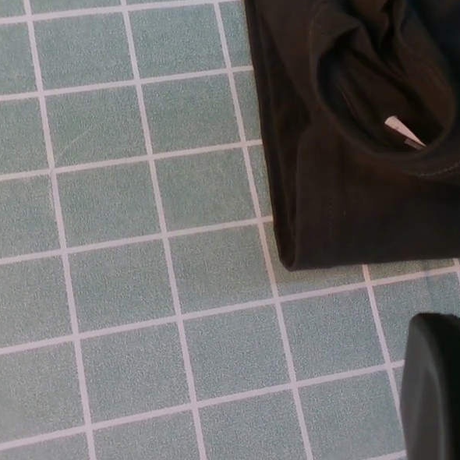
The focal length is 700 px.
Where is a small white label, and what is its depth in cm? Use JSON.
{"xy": [403, 132], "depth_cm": 35.2}
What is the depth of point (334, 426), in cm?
33.0
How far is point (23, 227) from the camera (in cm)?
33.0
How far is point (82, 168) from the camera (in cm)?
34.0
